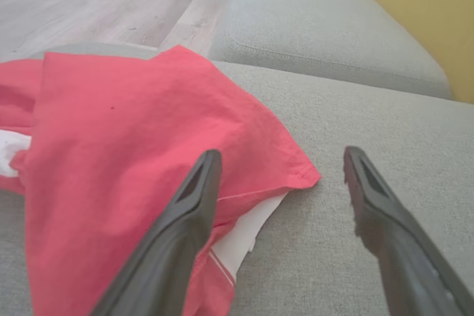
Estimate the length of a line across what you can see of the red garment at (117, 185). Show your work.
Real size ≈ 17.4 cm
Edges: (26, 244), (254, 98)
Size in the image = √((254 − 26)² + (244 − 98)²) = 271 px
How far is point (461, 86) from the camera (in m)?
0.739
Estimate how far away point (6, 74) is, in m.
0.241
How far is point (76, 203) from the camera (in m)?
0.149
